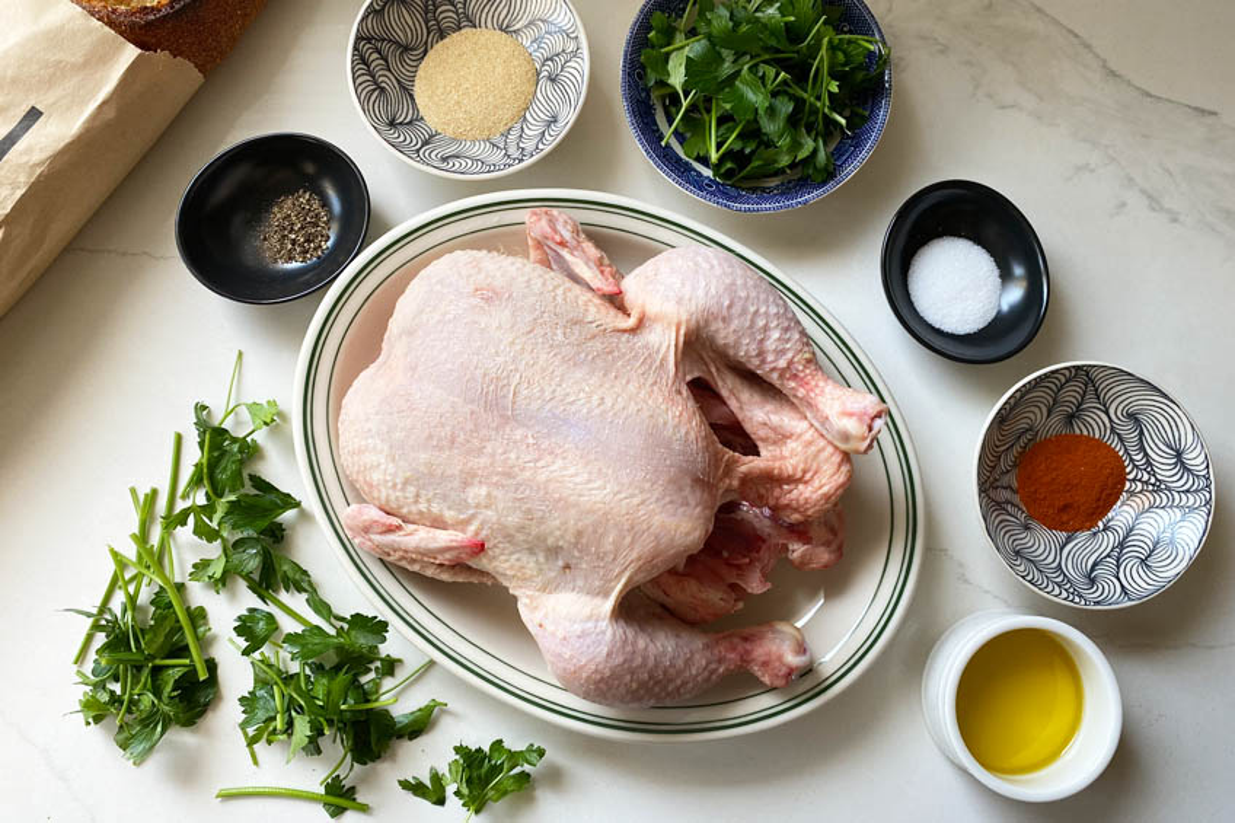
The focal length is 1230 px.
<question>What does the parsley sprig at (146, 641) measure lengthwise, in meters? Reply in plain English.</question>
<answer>The actual length of the parsley sprig at (146, 641) is close to 0.156 m.</answer>
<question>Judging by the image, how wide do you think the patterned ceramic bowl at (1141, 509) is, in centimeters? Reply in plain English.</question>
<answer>The breadth of the patterned ceramic bowl at (1141, 509) is about 11.9 cm.</answer>
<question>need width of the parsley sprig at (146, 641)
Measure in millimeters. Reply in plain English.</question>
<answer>Edge to edge, the parsley sprig at (146, 641) spans 62 mm.</answer>
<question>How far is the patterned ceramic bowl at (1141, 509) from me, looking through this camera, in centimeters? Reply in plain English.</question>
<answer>The estimated depth of the patterned ceramic bowl at (1141, 509) from the camera is 58.6 cm.</answer>
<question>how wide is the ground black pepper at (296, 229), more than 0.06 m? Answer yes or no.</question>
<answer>no</answer>
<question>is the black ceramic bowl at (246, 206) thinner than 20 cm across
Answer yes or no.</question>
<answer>yes</answer>
